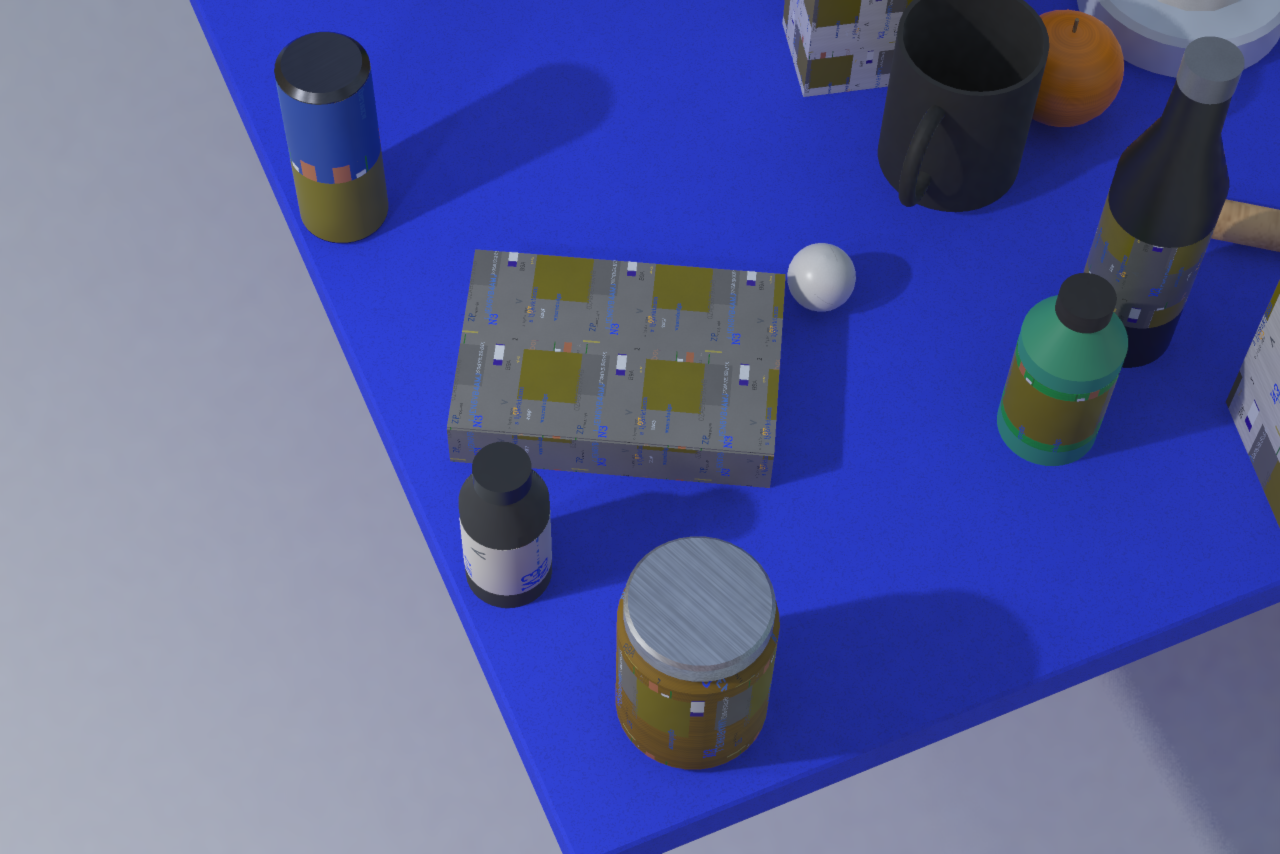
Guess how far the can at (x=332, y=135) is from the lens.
122 centimetres
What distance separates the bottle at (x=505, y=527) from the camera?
111 centimetres
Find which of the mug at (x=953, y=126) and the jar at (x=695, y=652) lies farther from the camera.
the mug
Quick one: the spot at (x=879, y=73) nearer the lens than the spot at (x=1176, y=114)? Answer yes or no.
no
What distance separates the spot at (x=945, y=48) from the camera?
133 centimetres
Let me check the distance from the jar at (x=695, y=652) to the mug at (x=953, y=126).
39 centimetres
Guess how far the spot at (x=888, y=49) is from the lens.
135 centimetres
